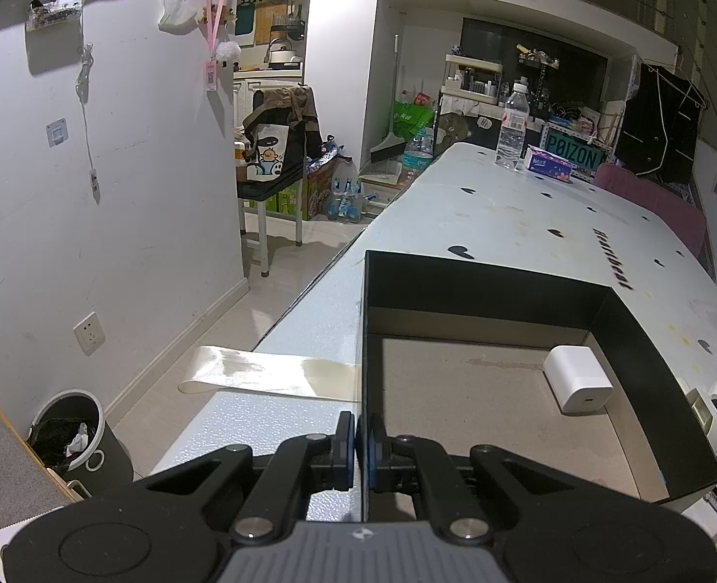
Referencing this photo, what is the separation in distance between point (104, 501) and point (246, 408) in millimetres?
148

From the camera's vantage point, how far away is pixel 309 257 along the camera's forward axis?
1812mm

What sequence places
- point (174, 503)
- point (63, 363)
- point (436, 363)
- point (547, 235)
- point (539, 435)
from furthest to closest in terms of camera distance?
point (63, 363) → point (547, 235) → point (436, 363) → point (539, 435) → point (174, 503)

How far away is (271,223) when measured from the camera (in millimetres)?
2093

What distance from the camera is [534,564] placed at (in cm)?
4.1

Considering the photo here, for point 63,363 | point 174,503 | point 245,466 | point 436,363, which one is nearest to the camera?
point 174,503

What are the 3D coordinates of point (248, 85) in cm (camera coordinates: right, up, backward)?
(-73.3, 142.4, -212.1)

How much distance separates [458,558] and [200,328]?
1.36m

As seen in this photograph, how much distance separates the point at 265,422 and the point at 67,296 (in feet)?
2.79

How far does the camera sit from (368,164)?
220.8cm

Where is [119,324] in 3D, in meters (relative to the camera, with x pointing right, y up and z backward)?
(-0.695, -0.074, -0.894)

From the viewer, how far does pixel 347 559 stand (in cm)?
4.7

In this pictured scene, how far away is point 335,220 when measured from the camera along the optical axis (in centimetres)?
221.5

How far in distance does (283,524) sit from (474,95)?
2156 mm

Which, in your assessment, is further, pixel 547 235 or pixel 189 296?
pixel 189 296

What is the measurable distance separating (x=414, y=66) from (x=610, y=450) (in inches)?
99.36

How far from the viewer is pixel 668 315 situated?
0.36 meters

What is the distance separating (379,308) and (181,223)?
101.8 cm

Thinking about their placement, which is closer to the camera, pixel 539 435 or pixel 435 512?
pixel 435 512

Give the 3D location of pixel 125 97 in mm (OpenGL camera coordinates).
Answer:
(-583, 513, -690)

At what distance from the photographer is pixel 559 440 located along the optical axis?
0.20m

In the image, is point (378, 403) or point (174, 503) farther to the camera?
point (378, 403)

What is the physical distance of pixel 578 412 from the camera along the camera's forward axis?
8.39 inches
